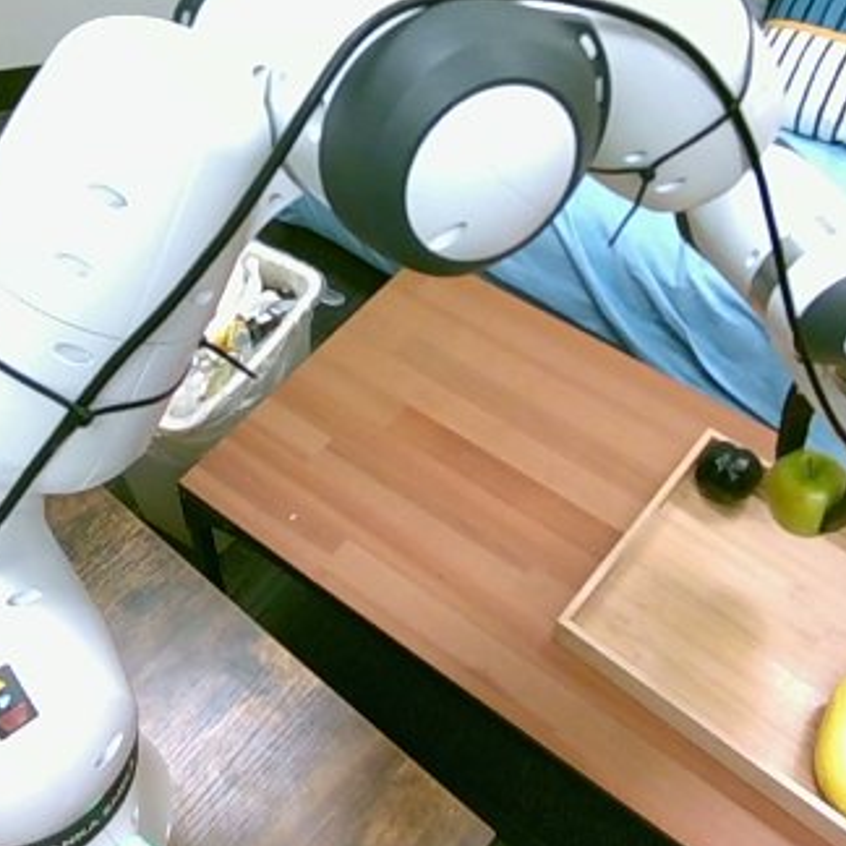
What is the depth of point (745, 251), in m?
0.688
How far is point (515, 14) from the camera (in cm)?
38.6
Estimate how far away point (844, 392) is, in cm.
79.6
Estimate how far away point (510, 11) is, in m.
0.387
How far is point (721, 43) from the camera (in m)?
0.463
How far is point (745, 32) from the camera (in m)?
0.478
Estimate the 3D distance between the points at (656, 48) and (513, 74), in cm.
11.5
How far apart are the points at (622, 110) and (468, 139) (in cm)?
13.4
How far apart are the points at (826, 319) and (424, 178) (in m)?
0.389
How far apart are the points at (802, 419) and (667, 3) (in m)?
0.546
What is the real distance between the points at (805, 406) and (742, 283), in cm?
22.7
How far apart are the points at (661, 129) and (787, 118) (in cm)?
7.9
